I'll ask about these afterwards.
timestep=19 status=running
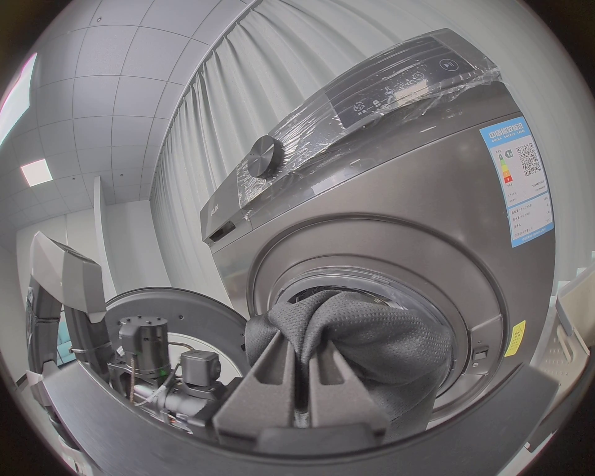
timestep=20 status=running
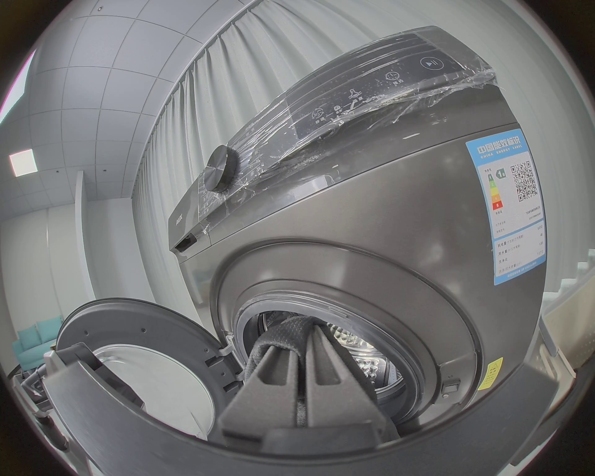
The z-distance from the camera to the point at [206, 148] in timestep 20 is 973 mm.
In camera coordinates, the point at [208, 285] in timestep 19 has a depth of 1669 mm.
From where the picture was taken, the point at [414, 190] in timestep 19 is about 124 mm away.
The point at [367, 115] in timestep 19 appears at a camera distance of 123 mm.
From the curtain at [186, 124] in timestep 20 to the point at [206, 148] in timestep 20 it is 513 mm.
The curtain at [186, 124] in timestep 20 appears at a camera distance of 1072 mm.
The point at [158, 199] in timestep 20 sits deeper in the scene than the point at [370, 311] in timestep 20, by 1500 mm.
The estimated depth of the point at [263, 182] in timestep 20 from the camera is 155 mm.
